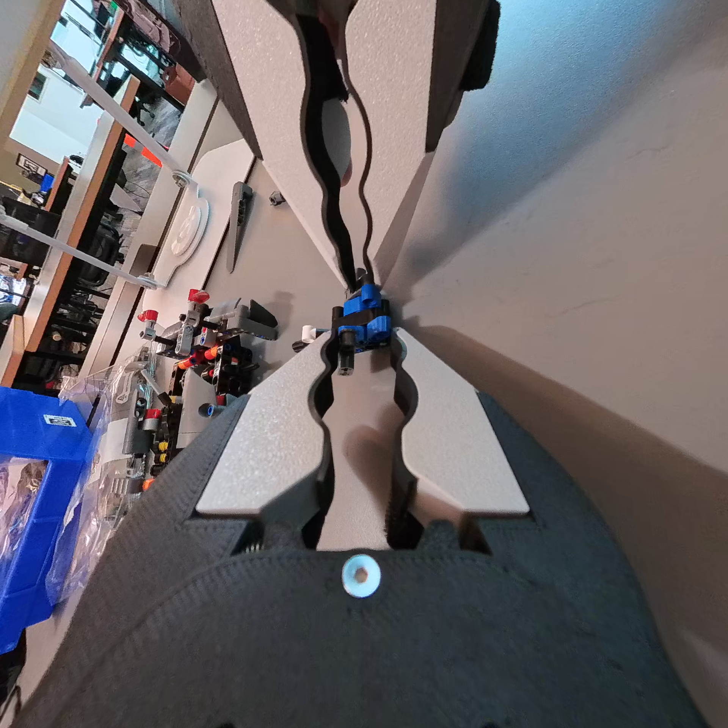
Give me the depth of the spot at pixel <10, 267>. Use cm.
269.1 centimetres from the camera.

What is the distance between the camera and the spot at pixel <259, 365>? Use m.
0.201 metres, roughly.

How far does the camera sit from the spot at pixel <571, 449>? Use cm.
Roughly 10.4 centimetres.

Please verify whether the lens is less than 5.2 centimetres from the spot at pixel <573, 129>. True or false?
False.

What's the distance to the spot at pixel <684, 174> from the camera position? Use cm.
Around 10.3 centimetres.

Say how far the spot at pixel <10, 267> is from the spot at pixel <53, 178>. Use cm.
Looks like 185.7 centimetres.

